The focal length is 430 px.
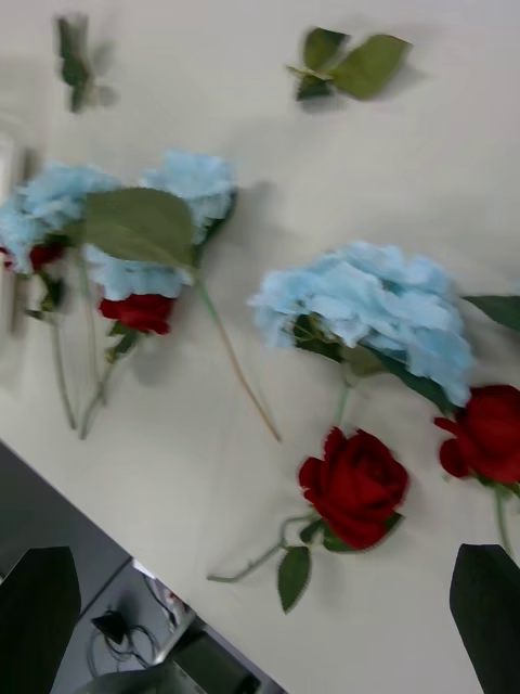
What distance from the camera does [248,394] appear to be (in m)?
0.451

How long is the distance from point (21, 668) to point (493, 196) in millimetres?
360

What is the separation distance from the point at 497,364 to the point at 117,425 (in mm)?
463

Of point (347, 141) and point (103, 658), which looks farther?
point (103, 658)

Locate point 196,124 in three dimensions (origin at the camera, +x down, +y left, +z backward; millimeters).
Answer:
(-239, 62, -450)

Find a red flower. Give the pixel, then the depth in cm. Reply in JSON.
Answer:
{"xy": [352, 482], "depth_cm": 32.1}

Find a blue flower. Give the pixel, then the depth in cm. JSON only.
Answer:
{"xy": [369, 308], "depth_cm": 27.8}

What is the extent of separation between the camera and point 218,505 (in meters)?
0.493

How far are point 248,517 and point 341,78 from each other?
436mm

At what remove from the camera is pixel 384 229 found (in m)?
0.355

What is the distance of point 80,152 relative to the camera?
562 mm

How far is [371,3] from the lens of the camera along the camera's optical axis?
34.0 cm

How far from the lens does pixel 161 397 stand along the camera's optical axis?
1.723 ft

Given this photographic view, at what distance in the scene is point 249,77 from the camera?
408mm

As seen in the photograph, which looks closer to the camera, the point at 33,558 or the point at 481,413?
the point at 33,558

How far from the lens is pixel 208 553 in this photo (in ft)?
1.677

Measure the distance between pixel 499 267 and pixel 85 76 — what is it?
0.538 metres

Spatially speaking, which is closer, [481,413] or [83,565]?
[481,413]

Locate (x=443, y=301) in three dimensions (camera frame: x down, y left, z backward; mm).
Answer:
(-33, -133, -298)
